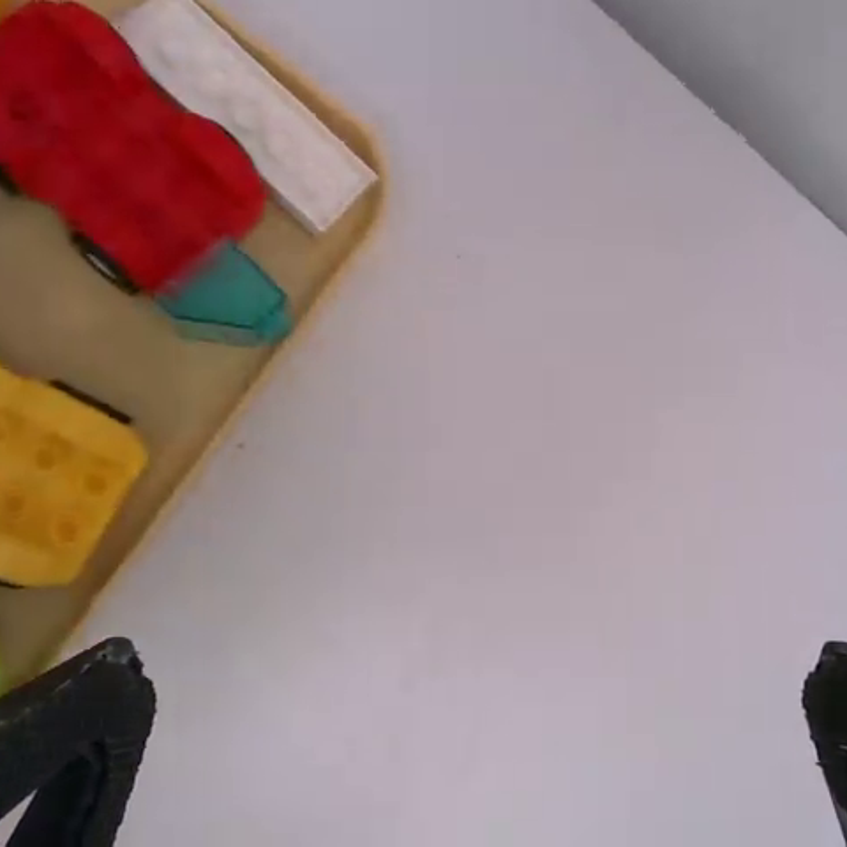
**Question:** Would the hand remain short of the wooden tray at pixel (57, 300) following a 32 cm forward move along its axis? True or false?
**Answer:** False.

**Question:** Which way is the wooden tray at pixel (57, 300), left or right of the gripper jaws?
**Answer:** Left.

